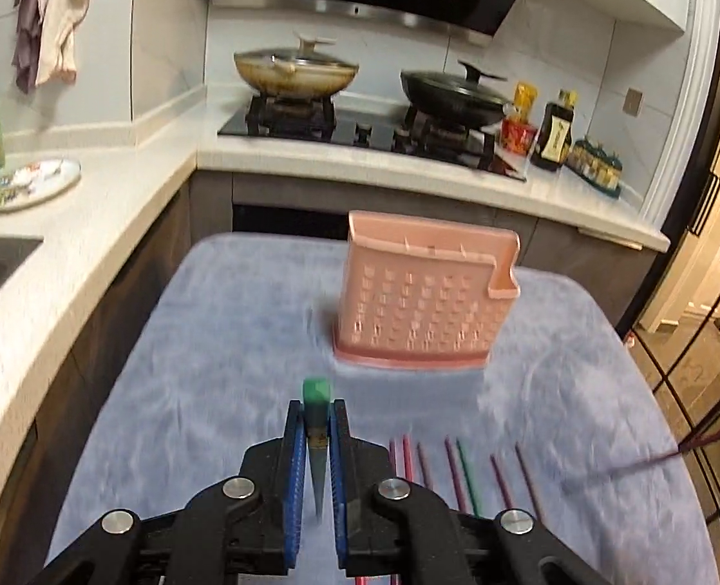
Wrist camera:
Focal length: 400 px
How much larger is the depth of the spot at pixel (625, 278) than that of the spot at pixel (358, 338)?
The spot at pixel (625, 278) is farther from the camera than the spot at pixel (358, 338) by 24.3 in.

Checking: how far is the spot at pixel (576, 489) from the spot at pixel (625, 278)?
The estimated distance from the spot at pixel (625, 278) to the spot at pixel (576, 489) is 37.6 in.

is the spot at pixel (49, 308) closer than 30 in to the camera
Yes.

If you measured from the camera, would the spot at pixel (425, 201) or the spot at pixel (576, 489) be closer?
Depth-wise, of the spot at pixel (425, 201) and the spot at pixel (576, 489), the nearer is the spot at pixel (576, 489).

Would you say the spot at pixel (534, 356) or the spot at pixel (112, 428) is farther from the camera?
Between the spot at pixel (112, 428) and the spot at pixel (534, 356), the one that lies farther from the camera is the spot at pixel (534, 356).

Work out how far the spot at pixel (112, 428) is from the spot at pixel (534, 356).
A straight line from the spot at pixel (112, 428) to the spot at pixel (534, 356) would be 19.5 in long.

